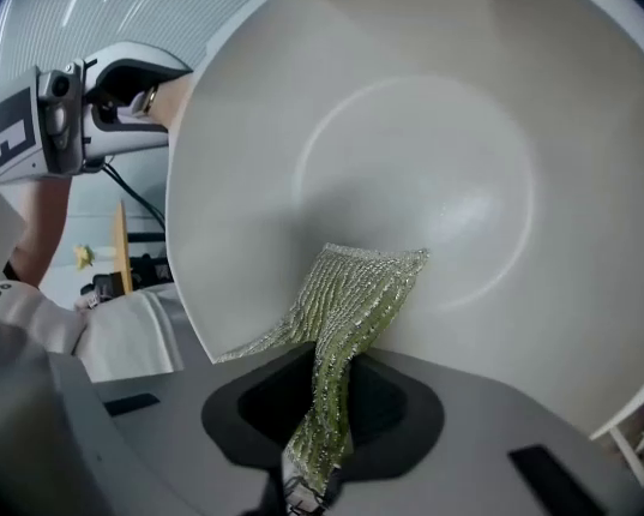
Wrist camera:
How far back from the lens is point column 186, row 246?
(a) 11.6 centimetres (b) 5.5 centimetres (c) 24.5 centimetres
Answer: (a) 11.6 centimetres
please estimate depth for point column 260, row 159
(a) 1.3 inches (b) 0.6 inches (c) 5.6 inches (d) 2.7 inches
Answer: (c) 5.6 inches
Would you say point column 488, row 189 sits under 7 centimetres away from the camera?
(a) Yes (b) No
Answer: (b) No
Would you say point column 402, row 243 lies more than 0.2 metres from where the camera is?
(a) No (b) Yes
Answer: (a) No
